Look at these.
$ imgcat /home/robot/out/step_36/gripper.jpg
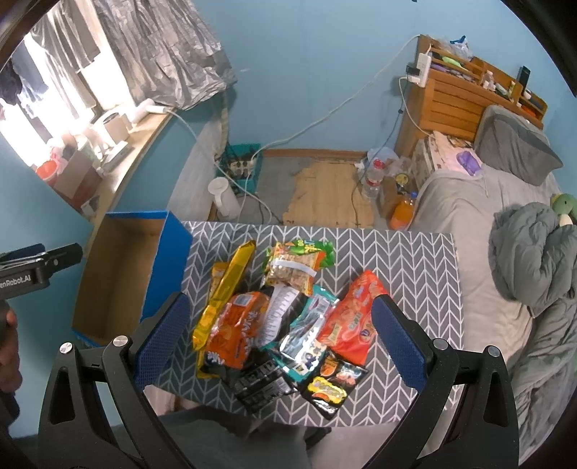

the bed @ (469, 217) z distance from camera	66 centimeters
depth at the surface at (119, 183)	58 centimeters
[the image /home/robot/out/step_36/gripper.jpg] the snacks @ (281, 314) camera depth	35 centimeters
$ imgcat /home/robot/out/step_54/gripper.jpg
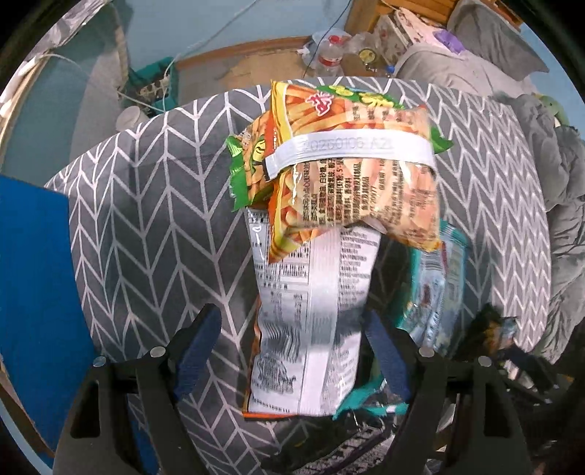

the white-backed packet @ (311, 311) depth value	10 centimeters
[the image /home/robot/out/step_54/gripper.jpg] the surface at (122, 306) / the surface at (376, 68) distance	106 centimeters
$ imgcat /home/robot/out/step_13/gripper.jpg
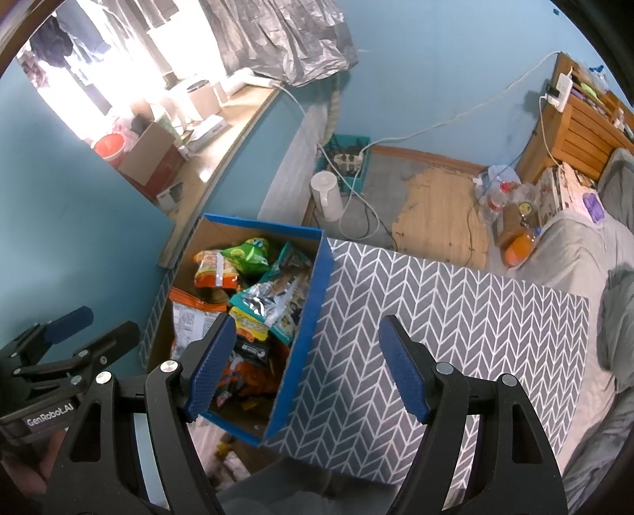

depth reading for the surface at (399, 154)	132 centimeters
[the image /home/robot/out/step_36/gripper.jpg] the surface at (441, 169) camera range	81 centimeters
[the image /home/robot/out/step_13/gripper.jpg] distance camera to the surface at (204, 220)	40 centimeters
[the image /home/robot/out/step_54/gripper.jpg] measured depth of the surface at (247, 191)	11 centimeters
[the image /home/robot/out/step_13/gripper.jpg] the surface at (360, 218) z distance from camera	123 centimeters
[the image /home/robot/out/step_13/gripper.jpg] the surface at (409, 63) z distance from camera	78 centimeters
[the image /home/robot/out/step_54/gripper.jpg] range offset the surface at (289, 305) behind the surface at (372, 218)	3 centimeters
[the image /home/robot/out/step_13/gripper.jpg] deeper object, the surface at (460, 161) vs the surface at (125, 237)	The surface at (460, 161)
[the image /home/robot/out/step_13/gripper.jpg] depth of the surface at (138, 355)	44 centimeters
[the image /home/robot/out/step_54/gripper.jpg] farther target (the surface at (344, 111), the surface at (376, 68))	The surface at (376, 68)
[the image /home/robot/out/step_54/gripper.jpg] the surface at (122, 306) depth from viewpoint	14 centimeters
